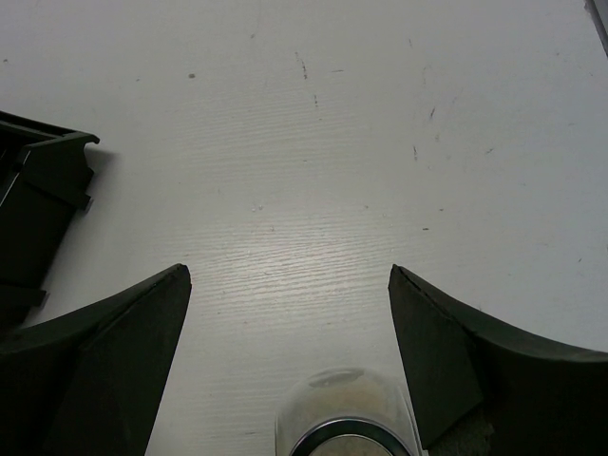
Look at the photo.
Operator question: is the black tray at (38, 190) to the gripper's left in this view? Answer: Yes
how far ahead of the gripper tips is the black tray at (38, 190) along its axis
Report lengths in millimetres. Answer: Roughly 122 mm
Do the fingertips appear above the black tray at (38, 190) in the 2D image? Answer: No
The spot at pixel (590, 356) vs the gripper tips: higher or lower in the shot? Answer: Lower
